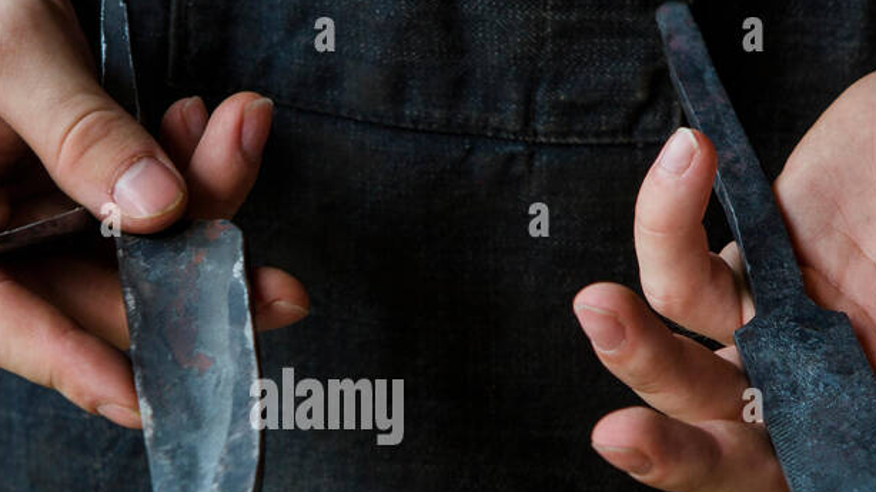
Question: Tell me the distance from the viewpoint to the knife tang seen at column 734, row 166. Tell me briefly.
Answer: 65.9 centimetres from the camera.

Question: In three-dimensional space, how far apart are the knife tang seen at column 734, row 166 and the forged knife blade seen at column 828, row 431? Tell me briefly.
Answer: 9.7 centimetres

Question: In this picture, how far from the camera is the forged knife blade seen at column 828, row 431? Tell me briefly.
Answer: Depth: 61.5 centimetres.

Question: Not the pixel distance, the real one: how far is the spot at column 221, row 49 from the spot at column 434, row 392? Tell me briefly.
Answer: Straight line: 13.5 centimetres.

